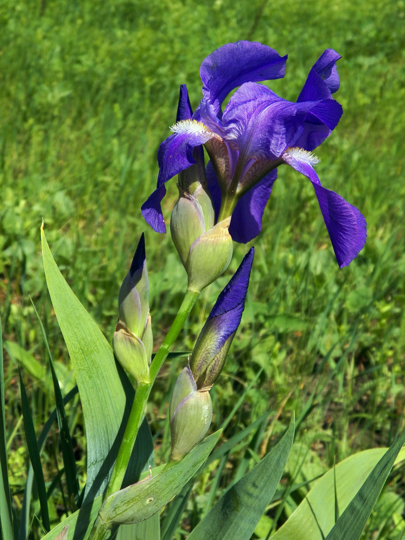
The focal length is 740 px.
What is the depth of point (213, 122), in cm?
35.3
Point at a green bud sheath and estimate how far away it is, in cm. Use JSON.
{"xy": [186, 225], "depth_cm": 33.3}
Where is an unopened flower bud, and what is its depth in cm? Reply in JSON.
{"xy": [135, 320], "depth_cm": 34.0}
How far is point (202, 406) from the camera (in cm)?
32.6
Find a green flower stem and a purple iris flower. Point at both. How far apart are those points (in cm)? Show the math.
Green flower stem: at (145, 393), depth ≈ 32.4 cm
Purple iris flower: at (257, 141), depth ≈ 34.4 cm
Difference across the image ≈ 12.4 cm
Depth difference = 34.4 − 32.4 = 2.0 cm
Total distance = √(difference across the image² + depth difference²) = √(12.4² + 2.0²) = 12.6 cm
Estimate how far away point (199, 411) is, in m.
0.325
